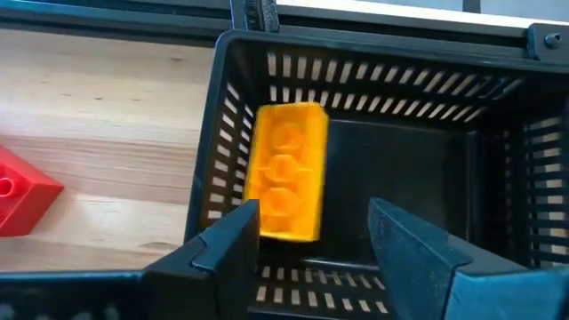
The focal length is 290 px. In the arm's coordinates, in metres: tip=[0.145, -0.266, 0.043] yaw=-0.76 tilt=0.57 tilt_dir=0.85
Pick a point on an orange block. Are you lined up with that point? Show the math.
Orange block: pixel (287, 161)
Going straight down, the gripper lands at: (312, 213)
Gap right in the image ≈ -0.012 m
Gap up in the image ≈ 0.026 m
Image right, in the arm's axes = (cos(yaw), sin(yaw)) = (cos(-0.76), sin(-0.76)) = (0.725, -0.689)
Image up, in the arm's axes = (-sin(yaw), cos(yaw)) = (0.689, 0.725)
Move = gap right · image right + gap up · image up = -0.012 · (0.725, -0.689) + 0.026 · (0.689, 0.725) = (0.009, 0.027) m
New position = tip + move = (0.145, -0.266) + (0.009, 0.027) = (0.154, -0.239) m
Distance to move = √(0.009² + 0.027²) = 0.028 m
Lined up (within 0.02 m)? 0.028 ≥ 0.02, so no
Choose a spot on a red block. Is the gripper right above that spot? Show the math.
Red block: pixel (30, 190)
Going straight down, the gripper lands at: (312, 213)
Gap right in the image ≈ -0.142 m
Gap up in the image ≈ 0.010 m
Image right, in the arm's axes = (cos(yaw), sin(yaw)) = (cos(-0.76), sin(-0.76)) = (0.725, -0.689)
Image up, in the arm's axes = (-sin(yaw), cos(yaw)) = (0.689, 0.725)
Move = gap right · image right + gap up · image up = -0.142 · (0.725, -0.689) + 0.010 · (0.689, 0.725) = (-0.096, 0.105) m
New position = tip + move = (0.145, -0.266) + (-0.096, 0.105) = (0.049, -0.161) m
Distance to move = √((-0.096)² + 0.105²) = 0.142 m
Lined up (within 0.02 m)? 0.142 ≥ 0.02, so no
